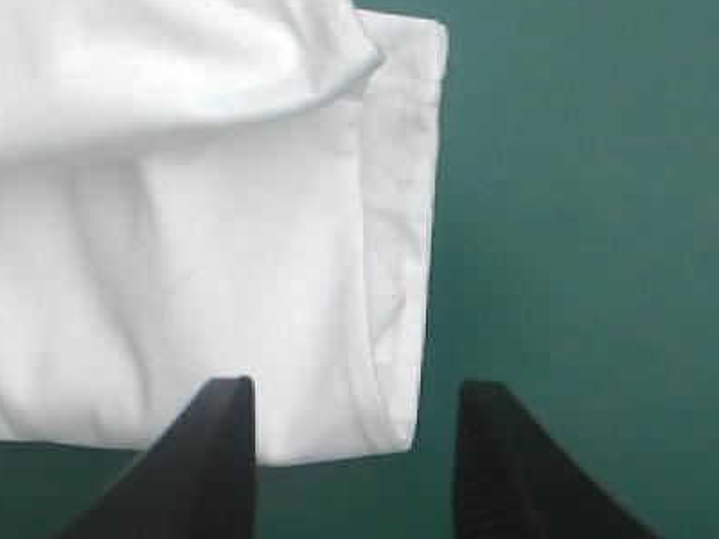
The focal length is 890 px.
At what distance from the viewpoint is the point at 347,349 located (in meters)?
0.244

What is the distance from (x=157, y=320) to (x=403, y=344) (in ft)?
0.241

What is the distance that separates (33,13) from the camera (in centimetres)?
21.5

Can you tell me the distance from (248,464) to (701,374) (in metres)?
0.198

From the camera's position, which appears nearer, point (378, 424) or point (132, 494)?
point (132, 494)

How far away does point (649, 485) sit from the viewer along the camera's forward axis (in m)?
0.277

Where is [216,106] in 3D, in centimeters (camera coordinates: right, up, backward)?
(-3.4, 3.9, -21.1)

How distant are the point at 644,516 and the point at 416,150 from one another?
13.1cm

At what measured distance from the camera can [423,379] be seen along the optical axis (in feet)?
0.907

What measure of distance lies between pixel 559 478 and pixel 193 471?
38 mm

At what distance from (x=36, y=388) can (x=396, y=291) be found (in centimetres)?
11.0

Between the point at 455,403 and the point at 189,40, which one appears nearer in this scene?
the point at 189,40

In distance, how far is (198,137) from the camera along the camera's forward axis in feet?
0.738

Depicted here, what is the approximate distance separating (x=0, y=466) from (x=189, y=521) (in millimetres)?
224

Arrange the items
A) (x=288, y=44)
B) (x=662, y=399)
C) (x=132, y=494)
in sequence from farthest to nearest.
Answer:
1. (x=662, y=399)
2. (x=288, y=44)
3. (x=132, y=494)

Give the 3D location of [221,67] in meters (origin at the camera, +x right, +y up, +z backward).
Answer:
(-0.033, 0.049, -0.211)

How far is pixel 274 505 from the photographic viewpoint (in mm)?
282

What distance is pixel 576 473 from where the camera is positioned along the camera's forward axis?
0.096m

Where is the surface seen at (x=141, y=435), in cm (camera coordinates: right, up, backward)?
(-6.2, -4.7, -25.7)

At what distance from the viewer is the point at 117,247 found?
25.0 cm

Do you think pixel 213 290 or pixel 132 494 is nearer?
pixel 132 494

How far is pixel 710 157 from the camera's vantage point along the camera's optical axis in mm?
266

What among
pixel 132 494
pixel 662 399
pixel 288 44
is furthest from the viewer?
pixel 662 399
